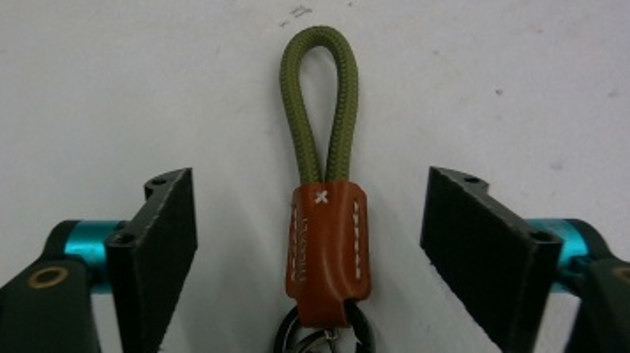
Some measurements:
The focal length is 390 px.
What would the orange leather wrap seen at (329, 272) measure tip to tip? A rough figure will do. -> ~4 cm
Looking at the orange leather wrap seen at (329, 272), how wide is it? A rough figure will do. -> ~2 cm
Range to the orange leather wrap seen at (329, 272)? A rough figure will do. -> ~10 cm
